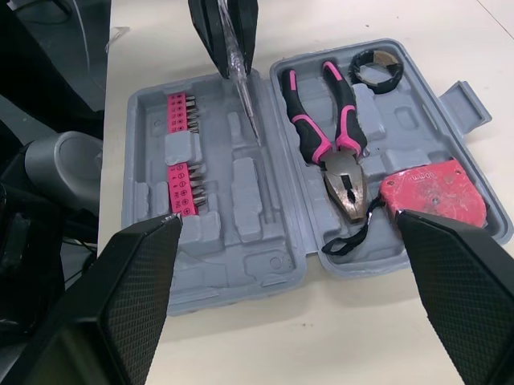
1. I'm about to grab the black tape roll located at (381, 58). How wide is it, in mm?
43 mm
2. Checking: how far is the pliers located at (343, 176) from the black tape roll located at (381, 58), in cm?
13.1 cm
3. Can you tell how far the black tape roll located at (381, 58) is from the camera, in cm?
27.8 cm
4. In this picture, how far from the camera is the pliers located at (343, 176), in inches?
8.7 in
